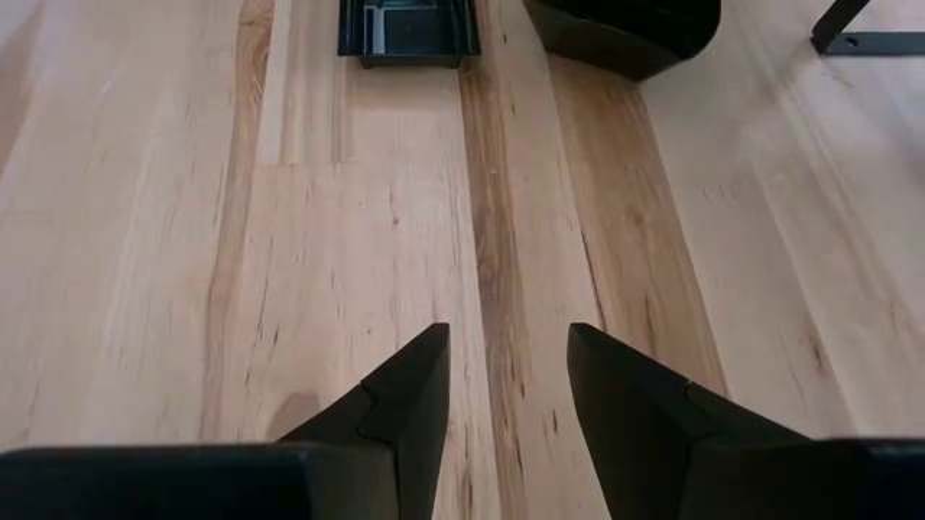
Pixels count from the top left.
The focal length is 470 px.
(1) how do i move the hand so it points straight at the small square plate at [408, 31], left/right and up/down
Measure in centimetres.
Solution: left by 4.1 cm and up by 7.9 cm
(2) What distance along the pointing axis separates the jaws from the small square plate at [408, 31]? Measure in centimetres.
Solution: approx. 14.8 cm
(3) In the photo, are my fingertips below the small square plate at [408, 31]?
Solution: yes
